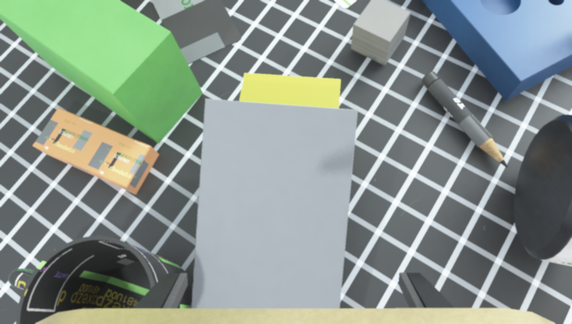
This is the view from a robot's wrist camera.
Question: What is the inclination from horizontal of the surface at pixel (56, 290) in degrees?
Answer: About 90 deg.

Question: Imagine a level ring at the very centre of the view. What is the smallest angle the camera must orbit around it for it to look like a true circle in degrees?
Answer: About 21 deg.

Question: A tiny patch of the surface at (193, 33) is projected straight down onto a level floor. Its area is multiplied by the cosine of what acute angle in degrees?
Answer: About 0 deg.

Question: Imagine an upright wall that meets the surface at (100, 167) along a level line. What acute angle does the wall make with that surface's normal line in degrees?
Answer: About 0 deg.

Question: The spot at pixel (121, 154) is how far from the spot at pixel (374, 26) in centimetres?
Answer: About 20.6 centimeters.

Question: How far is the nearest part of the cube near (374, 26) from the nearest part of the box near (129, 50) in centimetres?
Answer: About 12.3 centimeters.

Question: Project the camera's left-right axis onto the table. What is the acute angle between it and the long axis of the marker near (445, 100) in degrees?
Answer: About 59 deg.

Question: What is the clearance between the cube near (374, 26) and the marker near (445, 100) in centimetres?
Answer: About 3.1 centimeters.

